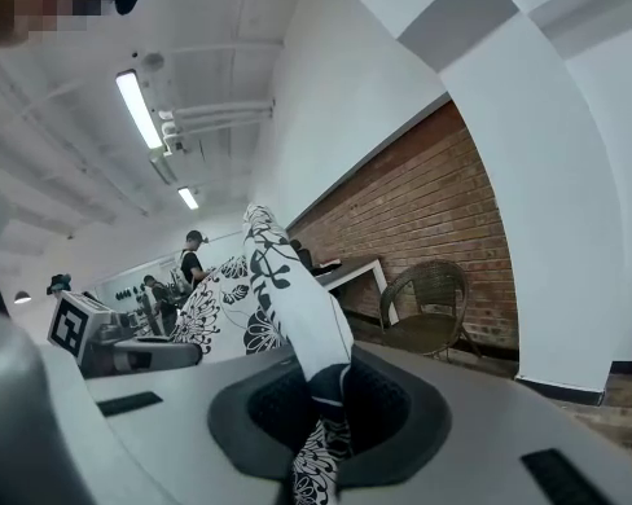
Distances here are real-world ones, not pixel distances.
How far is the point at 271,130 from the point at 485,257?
2.853 meters

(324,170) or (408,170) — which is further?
(324,170)

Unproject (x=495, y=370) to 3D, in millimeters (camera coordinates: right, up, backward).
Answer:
(996, -696, -743)

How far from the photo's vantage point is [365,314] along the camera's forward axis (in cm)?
209.1

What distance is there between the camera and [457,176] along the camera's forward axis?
0.777m

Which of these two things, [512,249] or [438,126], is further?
[438,126]

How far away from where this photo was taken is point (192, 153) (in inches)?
112.60

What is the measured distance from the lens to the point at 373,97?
0.879m

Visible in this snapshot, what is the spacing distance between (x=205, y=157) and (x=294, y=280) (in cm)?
412.8

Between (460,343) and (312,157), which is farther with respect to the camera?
(312,157)

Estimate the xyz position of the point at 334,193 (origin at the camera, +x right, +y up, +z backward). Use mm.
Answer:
(179, 581, -1856)

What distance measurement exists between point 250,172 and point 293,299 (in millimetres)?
5020

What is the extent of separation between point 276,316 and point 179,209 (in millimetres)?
6133

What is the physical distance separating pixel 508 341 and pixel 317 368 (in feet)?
4.324

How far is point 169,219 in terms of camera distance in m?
4.655

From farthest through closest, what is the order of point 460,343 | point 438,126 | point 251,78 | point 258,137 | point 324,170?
point 258,137
point 251,78
point 324,170
point 460,343
point 438,126

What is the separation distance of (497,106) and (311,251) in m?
2.742

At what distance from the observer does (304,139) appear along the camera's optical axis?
5.673 ft

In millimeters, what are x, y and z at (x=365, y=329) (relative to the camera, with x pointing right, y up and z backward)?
(518, -826, -1950)

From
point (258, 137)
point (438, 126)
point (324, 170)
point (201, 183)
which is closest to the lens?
point (438, 126)

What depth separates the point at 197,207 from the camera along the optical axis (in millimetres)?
4972

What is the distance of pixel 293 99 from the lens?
1.665 meters

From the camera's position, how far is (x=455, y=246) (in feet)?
3.012
